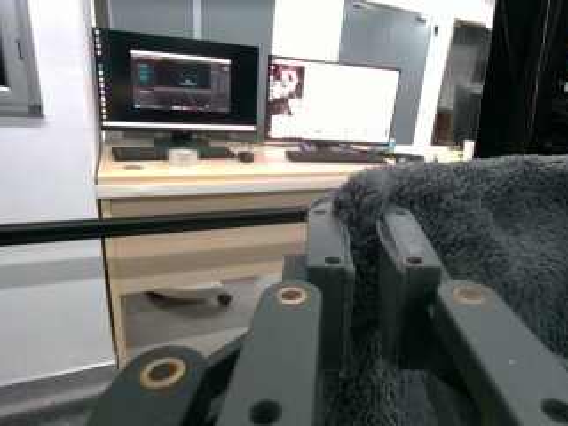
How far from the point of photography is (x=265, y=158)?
1583mm

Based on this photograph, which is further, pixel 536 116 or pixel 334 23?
pixel 334 23

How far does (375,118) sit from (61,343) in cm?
153.6

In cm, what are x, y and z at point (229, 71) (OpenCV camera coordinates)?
(-21.8, -57.8, 160.1)

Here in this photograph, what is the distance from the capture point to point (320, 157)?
162.0cm

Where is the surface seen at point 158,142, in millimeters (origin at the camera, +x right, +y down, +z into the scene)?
(-512, -289, 1639)

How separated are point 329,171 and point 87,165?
818 millimetres

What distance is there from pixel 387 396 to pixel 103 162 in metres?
1.376

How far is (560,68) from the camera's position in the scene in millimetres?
1213

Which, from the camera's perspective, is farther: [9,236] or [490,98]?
[490,98]

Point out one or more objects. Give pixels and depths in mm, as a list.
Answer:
- towel (508, 231): 146 mm

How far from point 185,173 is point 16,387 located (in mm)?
855

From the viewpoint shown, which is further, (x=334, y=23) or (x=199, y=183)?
(x=334, y=23)

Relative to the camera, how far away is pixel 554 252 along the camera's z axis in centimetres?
14.4

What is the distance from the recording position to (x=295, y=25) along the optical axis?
4.254m

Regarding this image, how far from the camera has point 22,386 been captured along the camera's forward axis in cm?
128.6

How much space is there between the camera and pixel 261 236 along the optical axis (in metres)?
1.472

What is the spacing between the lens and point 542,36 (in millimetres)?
1157
